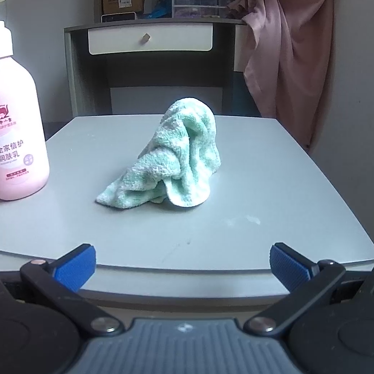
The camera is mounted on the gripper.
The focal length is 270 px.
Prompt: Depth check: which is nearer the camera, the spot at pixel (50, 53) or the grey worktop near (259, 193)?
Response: the grey worktop near (259, 193)

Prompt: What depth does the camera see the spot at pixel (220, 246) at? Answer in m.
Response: around 0.195 metres

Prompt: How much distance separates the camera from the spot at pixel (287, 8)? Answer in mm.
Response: around 873 millimetres

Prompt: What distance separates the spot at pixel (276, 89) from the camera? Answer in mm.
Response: around 1044 millimetres

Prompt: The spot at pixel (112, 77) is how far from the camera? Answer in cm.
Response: around 157.6 centimetres

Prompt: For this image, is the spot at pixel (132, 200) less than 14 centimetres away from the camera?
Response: no

